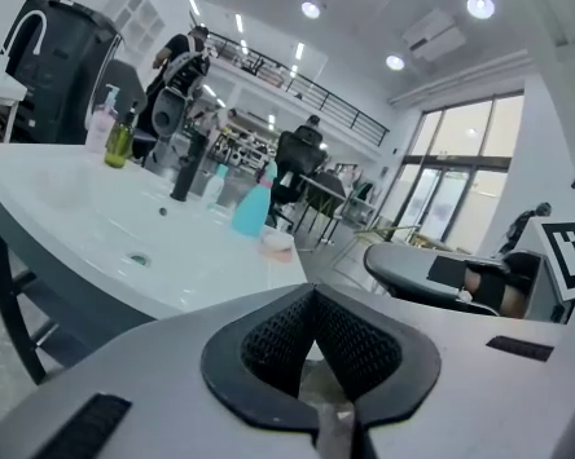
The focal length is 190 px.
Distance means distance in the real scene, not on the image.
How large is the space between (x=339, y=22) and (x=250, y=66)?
10.272 feet

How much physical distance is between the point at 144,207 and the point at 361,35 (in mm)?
6850

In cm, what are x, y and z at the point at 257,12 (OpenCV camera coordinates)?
(-121.5, -670.3, 387.5)

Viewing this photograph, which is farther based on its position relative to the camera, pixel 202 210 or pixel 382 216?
pixel 382 216

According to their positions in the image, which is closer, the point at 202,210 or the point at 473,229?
the point at 202,210

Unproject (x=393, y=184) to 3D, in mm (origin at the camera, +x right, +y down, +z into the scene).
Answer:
(3184, -1289, 5294)

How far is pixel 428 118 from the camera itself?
4430 mm

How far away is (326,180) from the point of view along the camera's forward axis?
6.594 feet

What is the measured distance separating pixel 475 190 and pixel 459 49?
3.566 metres

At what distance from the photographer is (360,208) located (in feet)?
17.452

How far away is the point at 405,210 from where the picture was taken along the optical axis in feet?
15.048

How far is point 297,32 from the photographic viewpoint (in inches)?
168.17

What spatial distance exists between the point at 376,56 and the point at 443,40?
240.6 cm

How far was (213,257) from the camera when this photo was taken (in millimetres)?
355

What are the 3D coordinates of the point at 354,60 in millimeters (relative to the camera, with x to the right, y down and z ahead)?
(2075, -5404, 4594)

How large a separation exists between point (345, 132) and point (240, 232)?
20.355 feet

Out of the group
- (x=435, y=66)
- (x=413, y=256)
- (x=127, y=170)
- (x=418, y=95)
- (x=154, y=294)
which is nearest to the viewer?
(x=413, y=256)

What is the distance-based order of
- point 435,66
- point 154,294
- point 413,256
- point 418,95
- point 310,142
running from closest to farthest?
point 413,256 < point 154,294 < point 310,142 < point 435,66 < point 418,95

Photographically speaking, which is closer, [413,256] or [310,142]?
[413,256]

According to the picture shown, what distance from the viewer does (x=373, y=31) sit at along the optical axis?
11.047ft

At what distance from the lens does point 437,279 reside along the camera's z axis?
0.384 feet

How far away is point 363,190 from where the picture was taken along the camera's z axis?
543.4 centimetres

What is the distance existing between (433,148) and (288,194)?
4.716 meters
